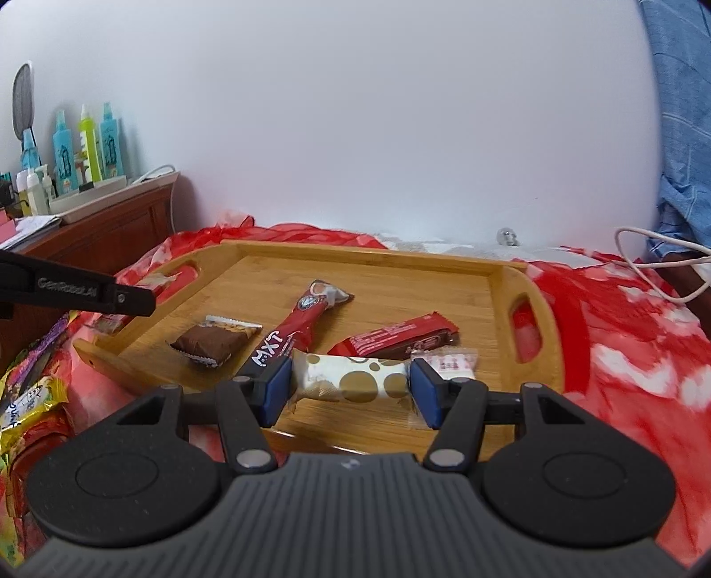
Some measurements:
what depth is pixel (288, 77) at 48.5 cm
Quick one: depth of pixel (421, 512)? 4.2 cm
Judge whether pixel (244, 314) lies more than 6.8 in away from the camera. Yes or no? Yes
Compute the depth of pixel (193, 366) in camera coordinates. 22.0 cm
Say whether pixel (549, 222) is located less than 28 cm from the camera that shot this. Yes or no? No
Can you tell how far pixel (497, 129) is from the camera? 45.0 cm
